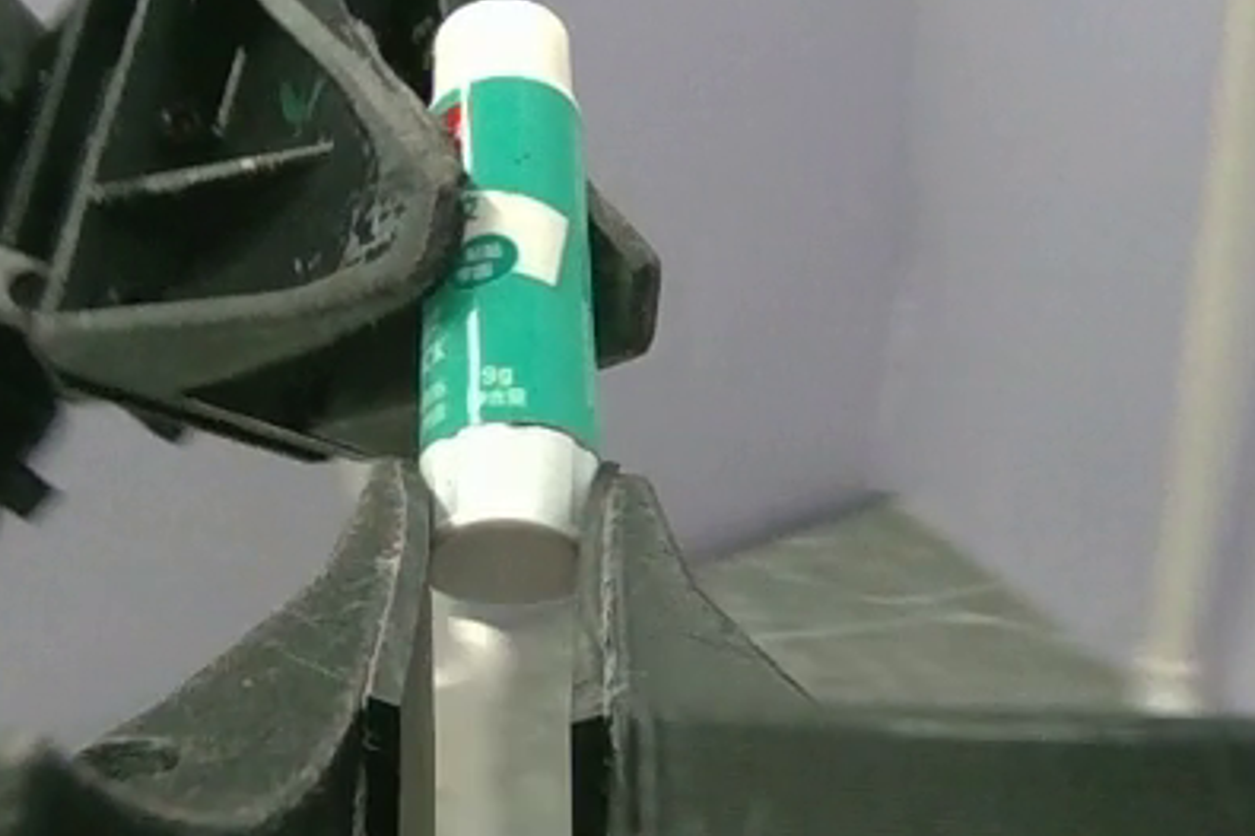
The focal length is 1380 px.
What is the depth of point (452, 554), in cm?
13.8
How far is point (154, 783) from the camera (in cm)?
6.9
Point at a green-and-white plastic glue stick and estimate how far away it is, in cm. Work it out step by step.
Location: (513, 294)
Edges: (430, 300), (592, 300)
Apparent span = 592 - 430 = 162 px
Physical span ≈ 1.8 cm
Depth = focal length · physical span / apparent span = 1380 · 1.8 / 162 = 15.3 cm
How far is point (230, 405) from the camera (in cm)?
21.1
